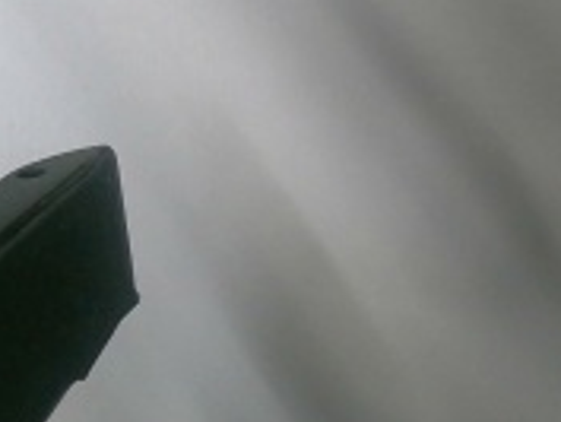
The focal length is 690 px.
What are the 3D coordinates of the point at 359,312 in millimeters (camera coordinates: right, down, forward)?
(15, 18, 128)

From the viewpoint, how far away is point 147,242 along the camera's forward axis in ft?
0.43

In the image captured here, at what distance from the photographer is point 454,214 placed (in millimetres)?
127

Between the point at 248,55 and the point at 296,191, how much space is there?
2.8 centimetres

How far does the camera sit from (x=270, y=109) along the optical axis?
131 mm

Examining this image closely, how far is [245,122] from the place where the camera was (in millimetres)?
132

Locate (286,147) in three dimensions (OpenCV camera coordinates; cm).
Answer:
(0.2, -1.2, 13.0)

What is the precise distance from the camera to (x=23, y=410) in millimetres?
76

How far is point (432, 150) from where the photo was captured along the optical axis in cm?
12.8

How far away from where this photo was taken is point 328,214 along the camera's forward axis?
129 millimetres

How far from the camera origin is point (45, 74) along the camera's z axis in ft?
0.45

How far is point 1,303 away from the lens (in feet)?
0.24

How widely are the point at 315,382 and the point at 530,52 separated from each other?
0.244ft

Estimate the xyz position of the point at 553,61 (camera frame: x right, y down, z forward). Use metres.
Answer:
(0.053, -0.029, 0.126)

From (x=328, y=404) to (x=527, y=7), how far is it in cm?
8.4

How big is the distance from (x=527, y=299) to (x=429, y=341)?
0.02 metres

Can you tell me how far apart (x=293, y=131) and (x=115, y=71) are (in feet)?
0.11
